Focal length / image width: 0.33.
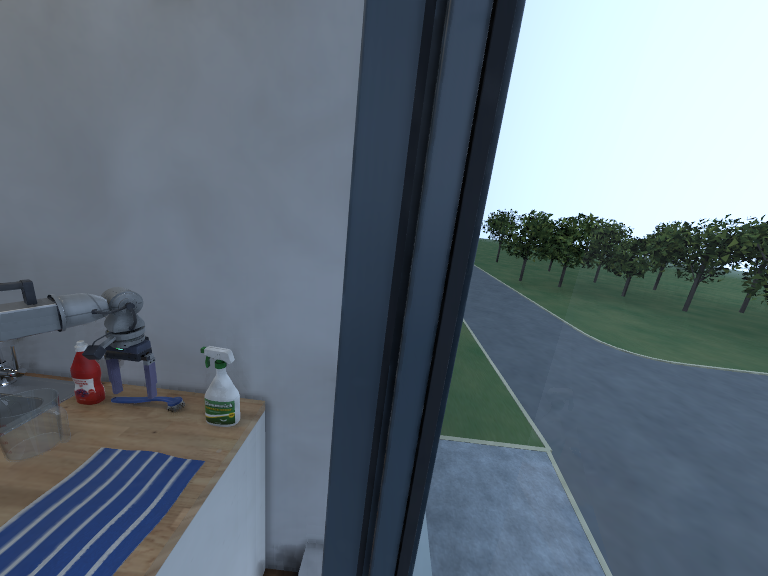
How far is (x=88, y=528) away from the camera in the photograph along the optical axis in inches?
23.71

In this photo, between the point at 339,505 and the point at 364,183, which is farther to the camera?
the point at 339,505

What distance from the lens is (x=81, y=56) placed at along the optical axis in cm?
78.0

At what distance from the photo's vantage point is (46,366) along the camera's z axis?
104.6cm

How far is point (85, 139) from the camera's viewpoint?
835 millimetres

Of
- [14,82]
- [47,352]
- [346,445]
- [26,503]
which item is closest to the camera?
[346,445]

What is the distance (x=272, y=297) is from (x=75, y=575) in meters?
0.695

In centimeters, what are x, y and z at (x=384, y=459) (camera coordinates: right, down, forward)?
(0.0, 12.2, 19.7)

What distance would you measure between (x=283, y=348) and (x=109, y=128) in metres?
0.848

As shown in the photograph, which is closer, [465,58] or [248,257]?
[465,58]

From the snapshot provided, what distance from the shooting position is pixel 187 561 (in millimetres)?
676

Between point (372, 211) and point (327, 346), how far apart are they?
0.883 metres

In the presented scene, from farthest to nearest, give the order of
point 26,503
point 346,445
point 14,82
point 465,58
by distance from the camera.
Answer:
point 14,82 → point 26,503 → point 346,445 → point 465,58

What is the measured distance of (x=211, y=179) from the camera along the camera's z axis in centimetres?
85.2

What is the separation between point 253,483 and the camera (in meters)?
1.027

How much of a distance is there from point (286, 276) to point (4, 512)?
2.650ft

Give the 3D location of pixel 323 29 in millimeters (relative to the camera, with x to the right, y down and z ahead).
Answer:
(-163, -695, 743)

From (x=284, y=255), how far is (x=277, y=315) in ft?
0.701

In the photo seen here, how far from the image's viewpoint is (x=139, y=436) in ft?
2.751

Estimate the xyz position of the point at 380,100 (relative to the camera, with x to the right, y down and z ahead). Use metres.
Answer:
(-0.002, -0.098, 0.144)

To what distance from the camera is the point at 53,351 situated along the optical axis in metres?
1.028

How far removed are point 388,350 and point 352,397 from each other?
44mm

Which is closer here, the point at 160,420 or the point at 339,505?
the point at 339,505
